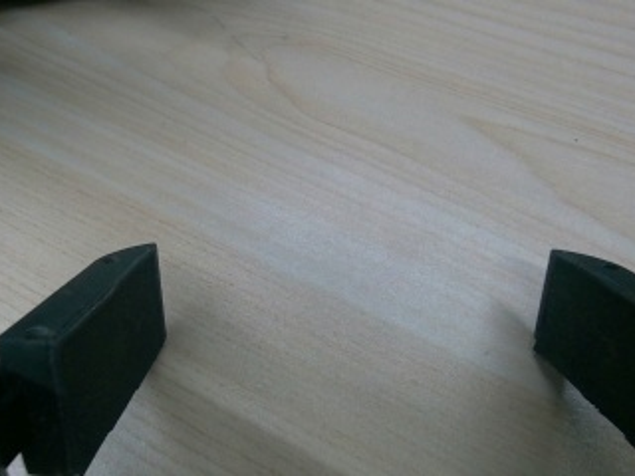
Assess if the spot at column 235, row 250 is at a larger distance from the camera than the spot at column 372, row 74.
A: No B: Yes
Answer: A
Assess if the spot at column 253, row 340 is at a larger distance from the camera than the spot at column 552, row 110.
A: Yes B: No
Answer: B
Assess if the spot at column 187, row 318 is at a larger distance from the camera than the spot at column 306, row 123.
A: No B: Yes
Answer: A
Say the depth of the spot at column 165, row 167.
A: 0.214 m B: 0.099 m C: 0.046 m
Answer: B
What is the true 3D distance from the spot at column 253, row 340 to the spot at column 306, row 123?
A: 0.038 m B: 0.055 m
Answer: B
